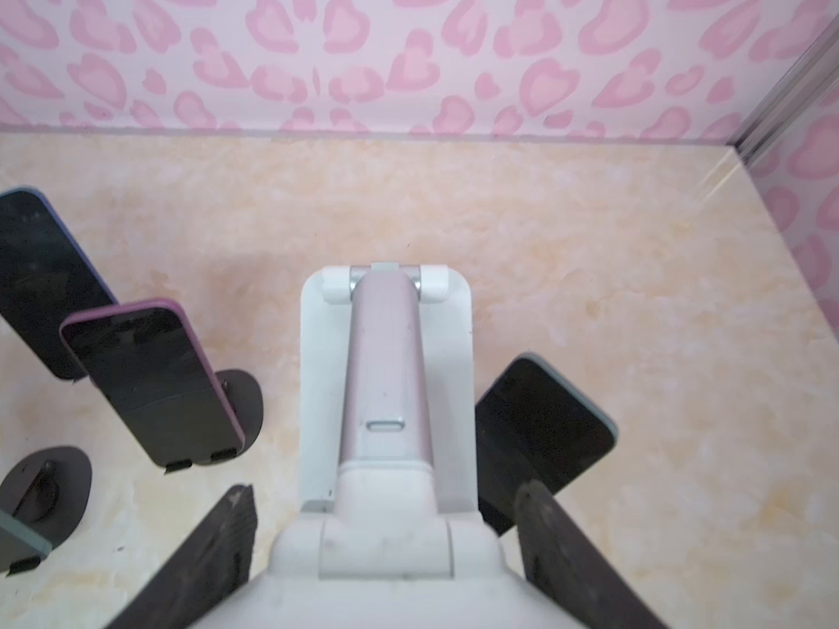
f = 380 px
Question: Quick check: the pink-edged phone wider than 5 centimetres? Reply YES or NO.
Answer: YES.

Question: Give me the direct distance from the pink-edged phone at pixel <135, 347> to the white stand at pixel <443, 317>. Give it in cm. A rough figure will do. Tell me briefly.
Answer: About 21 centimetres.

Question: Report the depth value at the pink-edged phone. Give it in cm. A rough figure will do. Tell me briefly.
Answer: 24 centimetres.

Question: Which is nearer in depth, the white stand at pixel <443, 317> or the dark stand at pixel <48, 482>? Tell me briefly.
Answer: Closer: the white stand

